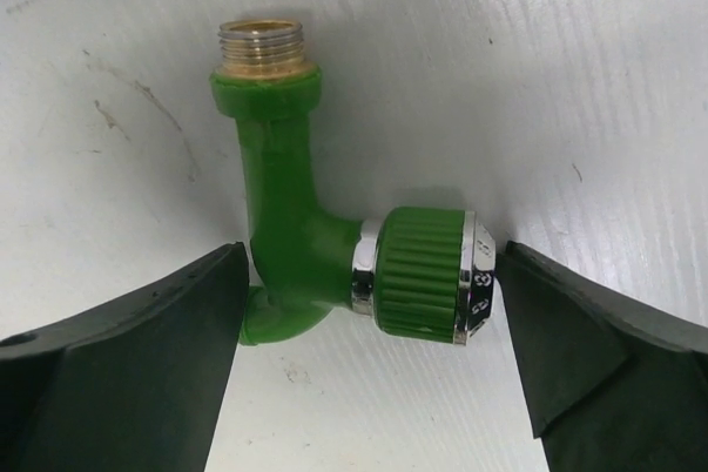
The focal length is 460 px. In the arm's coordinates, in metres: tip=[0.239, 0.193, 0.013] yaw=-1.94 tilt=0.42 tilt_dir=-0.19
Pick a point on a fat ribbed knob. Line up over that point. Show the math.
Fat ribbed knob: at (423, 277)
Where the gripper would land: (373, 252)
Error right in the picture ≈ 0.016 m
Error up in the picture ≈ 0.012 m (as if seen from straight overhead; perspective puts the point's pixel below the landing spot)
Picture right, in the arm's axes = (cos(yaw), sin(yaw)) = (cos(-1.94), sin(-1.94)) = (-0.361, -0.933)
Picture up, in the arm's axes = (-sin(yaw), cos(yaw)) = (0.933, -0.361)
Move = error right × picture right + error up × picture up = 0.016 × (-0.361, -0.933) + 0.012 × (0.933, -0.361) = (0.005, -0.019) m
Goal = tip + move = (0.239, 0.193) + (0.005, -0.019) = (0.244, 0.174) m
Length of the move = √(0.005² + (-0.019)²) = 0.01965 m
Already lined up (within 0.02 m)? 0.01965 < 0.02, so yes
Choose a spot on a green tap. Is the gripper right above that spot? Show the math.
Green tap: at (294, 228)
Where the gripper would land: (373, 252)
Error right in the picture ≈ -0.020 m
Error up in the picture ≈ 0.019 m
Picture right, in the arm's axes = (cos(yaw), sin(yaw)) = (cos(-1.94), sin(-1.94)) = (-0.361, -0.933)
Picture up, in the arm's axes = (-sin(yaw), cos(yaw)) = (0.933, -0.361)
Move = error right × picture right + error up × picture up = -0.020 × (-0.361, -0.933) + 0.019 × (0.933, -0.361) = (0.025, 0.012) m
Goal = tip + move = (0.239, 0.193) + (0.025, 0.012) = (0.264, 0.205) m
Length of the move = √(0.025² + 0.012²) = 0.028 m
Lined up (within 0.02 m)? 0.028 ≥ 0.02, so no
